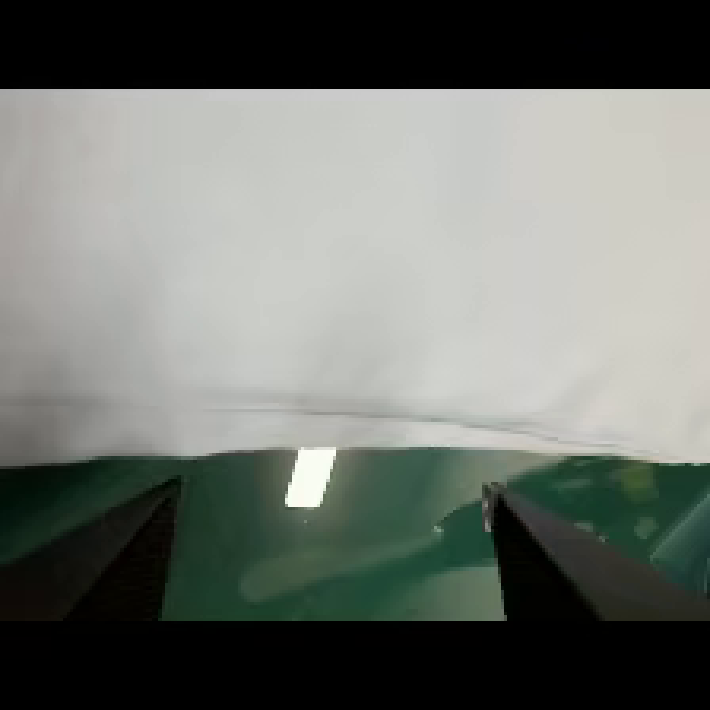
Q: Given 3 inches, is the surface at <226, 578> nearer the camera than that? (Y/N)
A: N
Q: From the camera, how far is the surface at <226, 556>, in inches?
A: Depth: 8.0 inches.
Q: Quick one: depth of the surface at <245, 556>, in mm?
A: The surface at <245, 556> sits about 207 millimeters away.
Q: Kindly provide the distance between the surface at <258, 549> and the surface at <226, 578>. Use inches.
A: Roughly 0.4 inches.
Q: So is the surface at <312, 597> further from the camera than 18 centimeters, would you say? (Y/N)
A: Y
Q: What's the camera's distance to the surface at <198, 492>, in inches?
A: About 7.5 inches.
